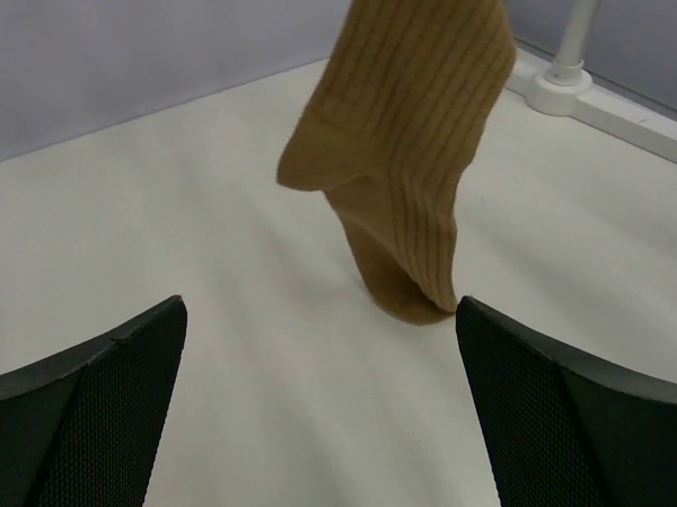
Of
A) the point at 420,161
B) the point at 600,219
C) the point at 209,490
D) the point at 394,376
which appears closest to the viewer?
the point at 420,161

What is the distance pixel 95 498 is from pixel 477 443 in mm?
204

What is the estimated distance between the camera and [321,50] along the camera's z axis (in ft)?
1.89

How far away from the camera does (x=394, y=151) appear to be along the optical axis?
19.9cm

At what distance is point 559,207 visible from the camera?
36.1 centimetres

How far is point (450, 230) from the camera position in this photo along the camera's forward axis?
22.7 cm

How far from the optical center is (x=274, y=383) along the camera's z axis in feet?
0.88

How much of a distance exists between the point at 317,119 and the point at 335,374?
6.10 inches

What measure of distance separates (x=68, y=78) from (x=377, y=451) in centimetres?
46.4

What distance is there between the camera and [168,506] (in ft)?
0.73

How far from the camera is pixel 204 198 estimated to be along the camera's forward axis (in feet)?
1.27

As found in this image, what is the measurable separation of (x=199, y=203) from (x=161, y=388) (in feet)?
0.91

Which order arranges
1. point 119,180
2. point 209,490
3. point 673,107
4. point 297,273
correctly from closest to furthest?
point 209,490 → point 297,273 → point 119,180 → point 673,107

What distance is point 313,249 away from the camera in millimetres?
341

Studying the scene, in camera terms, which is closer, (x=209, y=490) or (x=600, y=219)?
(x=209, y=490)

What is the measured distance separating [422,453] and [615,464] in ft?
0.60

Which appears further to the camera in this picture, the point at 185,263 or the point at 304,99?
the point at 304,99

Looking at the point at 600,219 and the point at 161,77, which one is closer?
the point at 600,219

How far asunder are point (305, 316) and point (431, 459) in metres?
0.12

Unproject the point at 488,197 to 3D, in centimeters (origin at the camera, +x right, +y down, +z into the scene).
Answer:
(12.5, -4.7, 37.3)

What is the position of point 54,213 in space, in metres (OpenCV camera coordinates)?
(-0.248, -0.035, 0.381)

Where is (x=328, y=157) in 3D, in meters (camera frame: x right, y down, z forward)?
(-0.004, -0.043, 0.198)

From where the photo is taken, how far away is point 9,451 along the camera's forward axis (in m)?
0.07
